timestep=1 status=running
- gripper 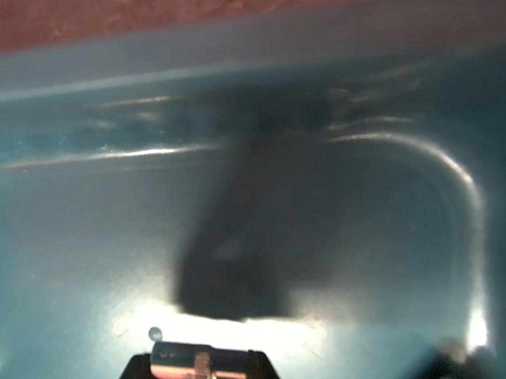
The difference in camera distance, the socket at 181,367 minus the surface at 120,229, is -1 in.
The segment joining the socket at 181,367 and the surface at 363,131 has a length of 3 in.
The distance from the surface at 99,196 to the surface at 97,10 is 2 in.
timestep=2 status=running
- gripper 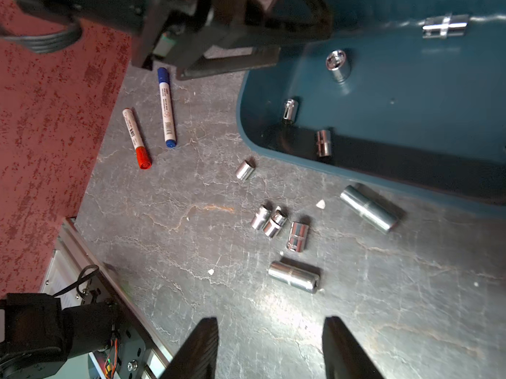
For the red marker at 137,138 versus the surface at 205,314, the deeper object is the red marker at 137,138.
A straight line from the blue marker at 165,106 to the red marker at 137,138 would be 3 in long.
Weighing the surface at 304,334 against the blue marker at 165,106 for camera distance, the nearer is the surface at 304,334.
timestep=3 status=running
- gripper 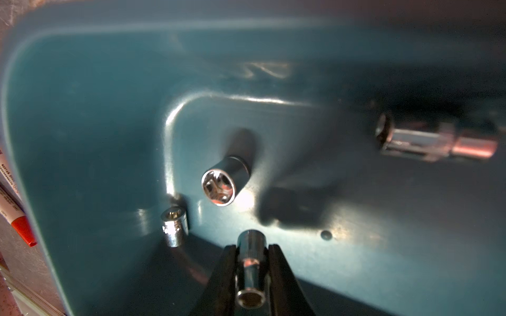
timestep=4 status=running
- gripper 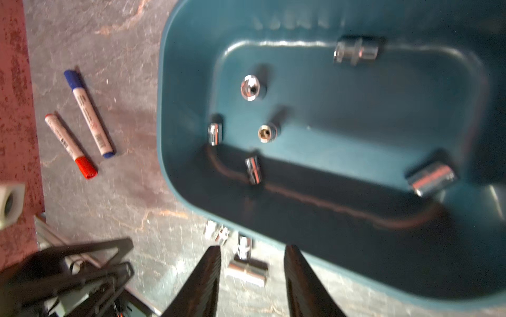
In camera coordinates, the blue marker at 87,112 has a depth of 11 in.
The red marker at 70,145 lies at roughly 12 in from the camera.
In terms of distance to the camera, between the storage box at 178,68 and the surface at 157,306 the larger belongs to the surface at 157,306.
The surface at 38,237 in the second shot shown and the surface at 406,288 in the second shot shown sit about 28 in from each other.
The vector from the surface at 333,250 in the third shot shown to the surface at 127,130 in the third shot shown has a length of 5 in.
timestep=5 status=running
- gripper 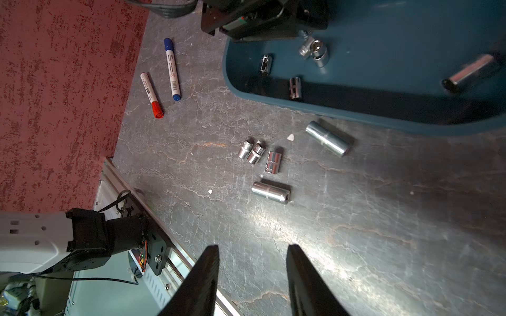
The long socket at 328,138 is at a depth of 7 in.
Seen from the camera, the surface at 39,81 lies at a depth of 17 in.
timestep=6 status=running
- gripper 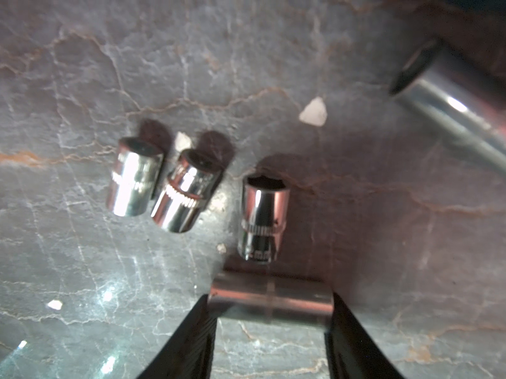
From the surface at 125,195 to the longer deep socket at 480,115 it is 4 in.
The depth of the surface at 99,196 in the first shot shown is 4 in.
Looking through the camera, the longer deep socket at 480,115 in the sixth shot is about 2 in away.
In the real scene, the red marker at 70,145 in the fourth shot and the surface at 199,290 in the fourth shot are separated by 16 in, point to point.
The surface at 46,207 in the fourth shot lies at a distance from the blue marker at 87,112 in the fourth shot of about 13 in.
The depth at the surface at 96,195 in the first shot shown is 4 in.
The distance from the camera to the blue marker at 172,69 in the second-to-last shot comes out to 15 in.
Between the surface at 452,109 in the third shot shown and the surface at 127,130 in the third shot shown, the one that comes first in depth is the surface at 452,109 in the third shot shown.
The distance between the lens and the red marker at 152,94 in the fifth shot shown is 16 in.
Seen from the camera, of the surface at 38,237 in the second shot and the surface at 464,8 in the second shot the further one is the surface at 38,237 in the second shot.
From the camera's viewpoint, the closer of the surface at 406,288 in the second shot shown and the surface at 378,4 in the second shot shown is the surface at 406,288 in the second shot shown.
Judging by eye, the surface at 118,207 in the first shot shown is 4 in from the camera.
